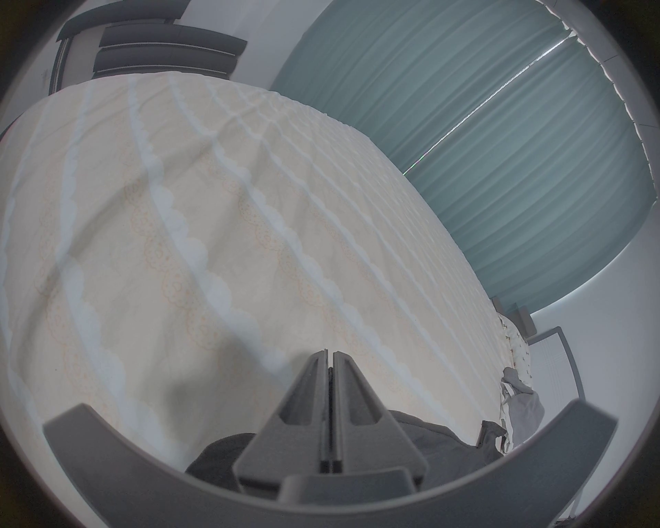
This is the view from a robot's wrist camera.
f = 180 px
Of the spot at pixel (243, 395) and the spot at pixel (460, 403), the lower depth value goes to the spot at pixel (243, 395).
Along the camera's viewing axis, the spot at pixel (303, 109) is 45 centimeters out.
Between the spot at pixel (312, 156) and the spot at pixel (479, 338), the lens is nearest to the spot at pixel (312, 156).
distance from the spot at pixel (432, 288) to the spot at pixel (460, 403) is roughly 21 centimeters
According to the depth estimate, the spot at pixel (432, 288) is 31 centimeters from the camera.
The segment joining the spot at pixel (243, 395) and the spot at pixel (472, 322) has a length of 56 centimeters.
